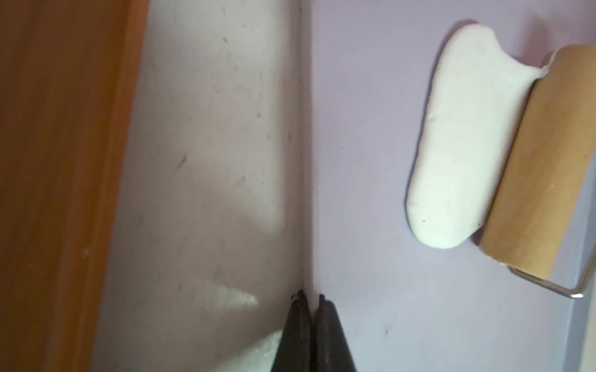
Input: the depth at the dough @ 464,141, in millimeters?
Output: 120 mm
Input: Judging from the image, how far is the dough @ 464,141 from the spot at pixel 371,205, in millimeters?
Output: 58 mm
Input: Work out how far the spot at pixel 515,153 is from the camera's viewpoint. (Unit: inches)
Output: 5 in
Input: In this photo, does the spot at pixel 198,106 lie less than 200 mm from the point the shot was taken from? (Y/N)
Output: Y
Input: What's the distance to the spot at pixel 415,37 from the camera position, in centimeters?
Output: 10 cm
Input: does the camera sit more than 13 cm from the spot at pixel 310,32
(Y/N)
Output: N
